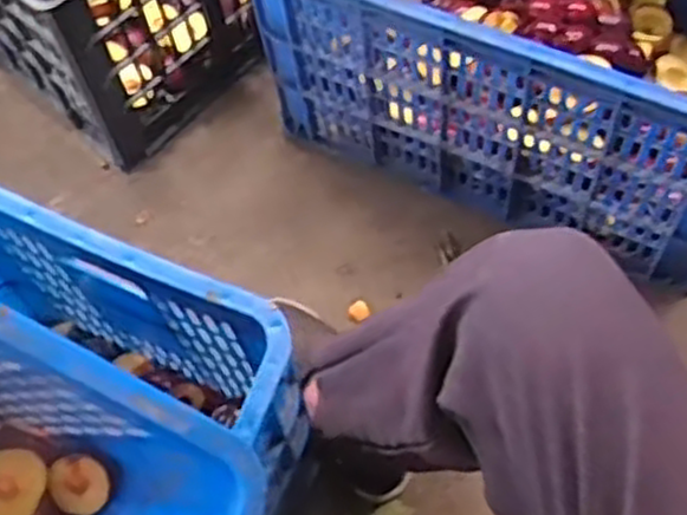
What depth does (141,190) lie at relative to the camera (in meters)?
1.12

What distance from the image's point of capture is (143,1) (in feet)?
3.02

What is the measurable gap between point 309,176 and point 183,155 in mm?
174

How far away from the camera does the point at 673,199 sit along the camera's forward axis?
803 millimetres

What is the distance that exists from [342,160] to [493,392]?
1.969 feet

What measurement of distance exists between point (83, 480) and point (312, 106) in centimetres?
49.0

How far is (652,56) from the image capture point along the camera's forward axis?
0.98 meters

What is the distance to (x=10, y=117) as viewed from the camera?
3.781 feet

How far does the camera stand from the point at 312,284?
101.0 centimetres

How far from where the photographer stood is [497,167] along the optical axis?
907mm

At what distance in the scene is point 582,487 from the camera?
0.45 metres

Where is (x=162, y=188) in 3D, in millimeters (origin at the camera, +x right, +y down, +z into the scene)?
(-226, -91, 1114)

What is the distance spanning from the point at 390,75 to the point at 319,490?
1.357ft

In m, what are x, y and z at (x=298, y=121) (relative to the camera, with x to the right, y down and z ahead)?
(-0.052, -0.166, 1.033)

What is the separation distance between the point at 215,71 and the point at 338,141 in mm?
193

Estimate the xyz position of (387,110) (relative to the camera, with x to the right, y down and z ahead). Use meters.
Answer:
(0.048, -0.159, 0.917)

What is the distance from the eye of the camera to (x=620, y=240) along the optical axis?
910 mm
